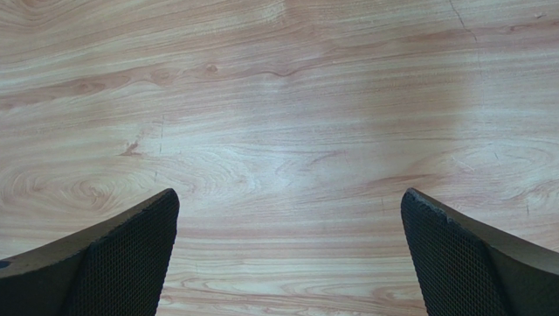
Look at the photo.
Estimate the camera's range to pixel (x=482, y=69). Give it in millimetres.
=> Approximately 227 millimetres
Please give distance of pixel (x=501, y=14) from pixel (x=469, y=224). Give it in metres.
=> Approximately 0.176 metres
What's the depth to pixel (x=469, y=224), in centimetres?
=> Approximately 10.1 centimetres
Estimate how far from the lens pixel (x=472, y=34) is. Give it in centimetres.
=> Approximately 22.5 centimetres
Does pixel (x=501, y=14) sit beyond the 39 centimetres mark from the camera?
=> Nope
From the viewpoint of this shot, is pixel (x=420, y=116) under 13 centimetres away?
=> Nope
